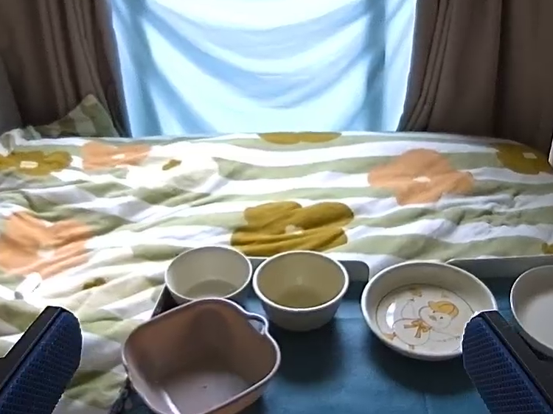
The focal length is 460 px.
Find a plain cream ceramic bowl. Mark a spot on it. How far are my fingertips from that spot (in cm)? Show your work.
Where the fingertips would meet: pixel (273, 302), depth ≈ 13.1 cm
Plain cream ceramic bowl: pixel (301, 289), depth ≈ 57.4 cm
Ahead = object depth - fingertip depth = 57.4 - 13.1 = 44.3 cm
Right of the fingertips ≈ 3.4 cm
Down from the fingertips ≈ 10.1 cm
Straight-line distance = √(ahead² + right² + down²) = √(44.3² + 3.4² + 10.1²) = 45.6 cm
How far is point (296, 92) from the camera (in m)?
1.693
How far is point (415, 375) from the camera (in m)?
0.459
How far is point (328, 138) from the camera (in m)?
1.402
